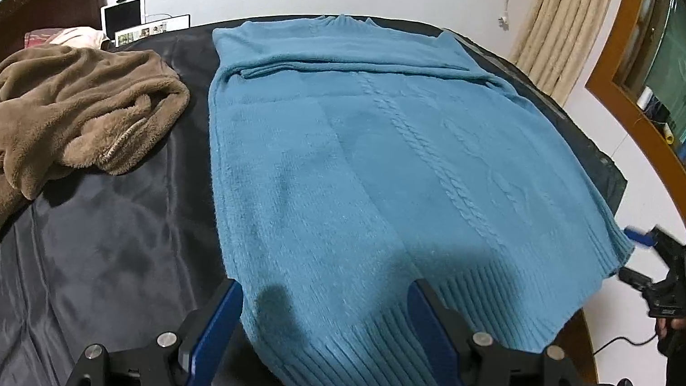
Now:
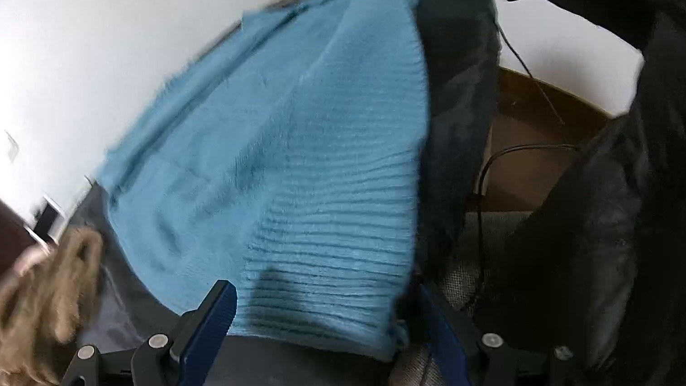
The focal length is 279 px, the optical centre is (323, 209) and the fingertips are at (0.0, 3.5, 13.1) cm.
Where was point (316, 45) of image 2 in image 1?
[501, 141]
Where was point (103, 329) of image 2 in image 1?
[130, 199]
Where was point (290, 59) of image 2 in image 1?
[474, 129]
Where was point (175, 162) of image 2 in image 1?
[325, 112]
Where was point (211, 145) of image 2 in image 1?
[373, 139]
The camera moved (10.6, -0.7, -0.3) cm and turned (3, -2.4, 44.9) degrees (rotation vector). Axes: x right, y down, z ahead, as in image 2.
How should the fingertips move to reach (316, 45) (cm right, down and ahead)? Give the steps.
In image 1: (501, 141)
Lens distortion: too large to triangulate
Depth by eye ≈ 27.4 cm
Right of the camera ≈ -0.8 cm
Down from the camera ≈ -18.4 cm
From the fingertips = (right, down, depth) - fingertips = (-0.8, -18.4, 27.4) - (0.0, 3.5, 13.1) = (-0.8, -21.9, 14.3) cm
Would closing now pinch that exact spot? no
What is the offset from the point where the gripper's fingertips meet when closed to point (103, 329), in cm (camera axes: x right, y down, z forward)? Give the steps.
In image 1: (130, 199)
Lens distortion: too large to triangulate
Depth by eye ≈ 18.7 cm
Right of the camera ≈ -21.2 cm
Down from the camera ≈ 11.6 cm
From the fingertips = (right, down, depth) - fingertips = (-21.2, 11.6, 18.7) - (0.0, 3.5, 13.1) = (-21.2, 8.1, 5.6) cm
Would closing now pinch that exact spot? no
